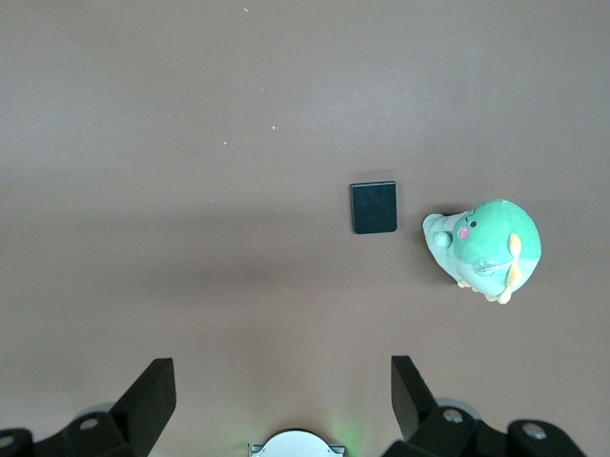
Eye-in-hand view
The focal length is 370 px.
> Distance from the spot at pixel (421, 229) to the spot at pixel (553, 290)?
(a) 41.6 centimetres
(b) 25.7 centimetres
(b)
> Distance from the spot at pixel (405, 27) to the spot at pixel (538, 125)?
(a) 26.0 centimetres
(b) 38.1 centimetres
(a)
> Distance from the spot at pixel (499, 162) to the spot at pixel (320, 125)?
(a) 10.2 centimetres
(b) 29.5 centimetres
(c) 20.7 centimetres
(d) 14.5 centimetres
(b)
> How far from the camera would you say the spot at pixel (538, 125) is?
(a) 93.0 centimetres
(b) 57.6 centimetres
(b)
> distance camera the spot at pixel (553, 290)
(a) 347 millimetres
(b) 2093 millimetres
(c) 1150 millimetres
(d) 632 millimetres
(d)
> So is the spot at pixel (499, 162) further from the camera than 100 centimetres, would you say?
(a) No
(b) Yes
(a)
